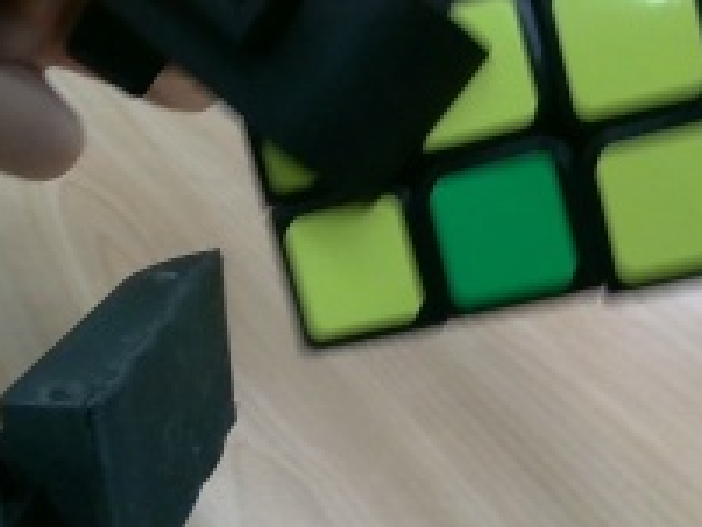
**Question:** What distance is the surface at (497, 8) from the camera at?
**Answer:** Approximately 6.7 cm.

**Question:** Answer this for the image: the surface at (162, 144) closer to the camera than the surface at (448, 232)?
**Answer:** No.

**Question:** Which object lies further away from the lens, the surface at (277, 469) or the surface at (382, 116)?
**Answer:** The surface at (277, 469).

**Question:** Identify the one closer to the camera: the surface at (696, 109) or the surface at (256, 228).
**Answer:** The surface at (696, 109).

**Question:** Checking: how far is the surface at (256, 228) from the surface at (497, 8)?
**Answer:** Approximately 25.5 cm.

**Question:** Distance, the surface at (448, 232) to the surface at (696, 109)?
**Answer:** Approximately 2.6 cm.

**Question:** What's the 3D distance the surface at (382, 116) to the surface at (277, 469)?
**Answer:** Approximately 17.1 cm.

